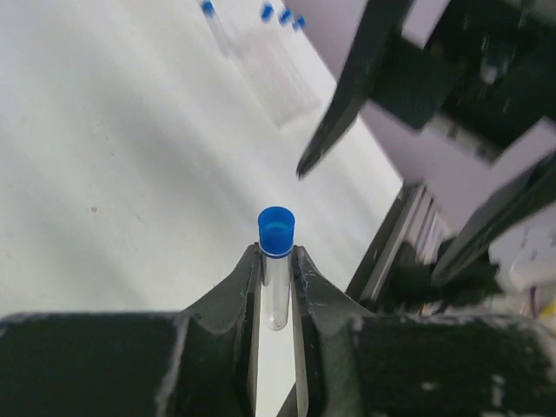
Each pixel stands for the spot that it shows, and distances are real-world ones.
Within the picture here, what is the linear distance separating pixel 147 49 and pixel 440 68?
0.32 meters

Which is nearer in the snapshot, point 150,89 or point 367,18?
point 367,18

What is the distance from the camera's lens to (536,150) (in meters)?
0.61

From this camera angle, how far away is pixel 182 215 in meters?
0.33

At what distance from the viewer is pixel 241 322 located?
2.74 inches

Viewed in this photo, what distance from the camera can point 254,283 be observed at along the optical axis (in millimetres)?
100

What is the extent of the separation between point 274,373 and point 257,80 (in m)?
0.38

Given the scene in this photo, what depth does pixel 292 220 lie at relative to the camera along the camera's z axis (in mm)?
126

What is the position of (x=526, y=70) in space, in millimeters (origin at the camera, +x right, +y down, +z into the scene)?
(119, -68, 163)

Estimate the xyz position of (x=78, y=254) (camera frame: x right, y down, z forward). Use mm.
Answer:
(-154, 33, 255)

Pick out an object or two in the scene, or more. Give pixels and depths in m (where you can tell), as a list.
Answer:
- blue cap [276, 231]: 0.124 m
- clear tube rack [274, 61]

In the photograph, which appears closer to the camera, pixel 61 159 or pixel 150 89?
pixel 61 159

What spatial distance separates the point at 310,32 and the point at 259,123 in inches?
14.18

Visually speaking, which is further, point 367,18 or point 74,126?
point 74,126

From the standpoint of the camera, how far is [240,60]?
47.7 cm

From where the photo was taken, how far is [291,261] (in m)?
0.12

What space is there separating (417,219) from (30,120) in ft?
2.04

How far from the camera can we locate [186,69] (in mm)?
400
